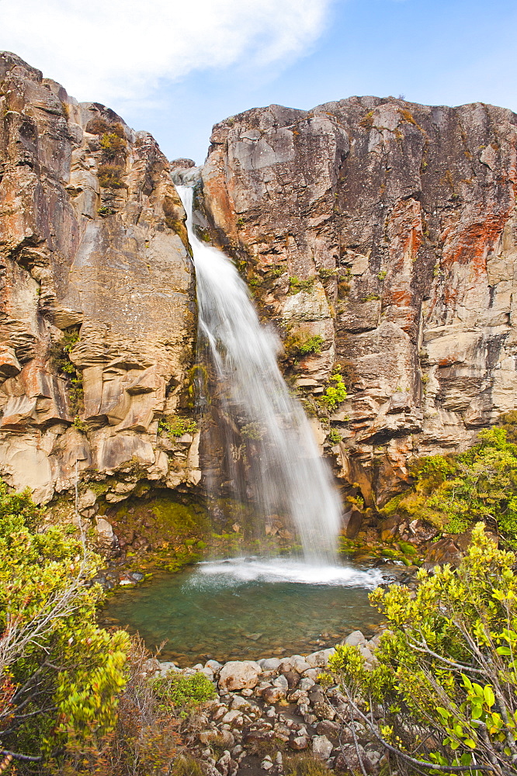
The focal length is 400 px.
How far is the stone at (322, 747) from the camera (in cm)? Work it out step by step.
Edge pixels: (322, 735), (322, 760)
Physical span: about 33.7 cm
Span in the image = 760 - 735 = 25 px
Depth = focal length * physical span / span in the image = 400 * 33.7 / 25 = 539.2 cm
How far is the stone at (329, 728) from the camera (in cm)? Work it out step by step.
Edge pixels: (316, 725), (339, 732)
Physical span: about 34.3 cm
Span in the image = sqrt((339 - 316)^2 + (732 - 725)^2) = 24 px
Depth = focal length * physical span / span in the image = 400 * 34.3 / 24 = 571.7 cm
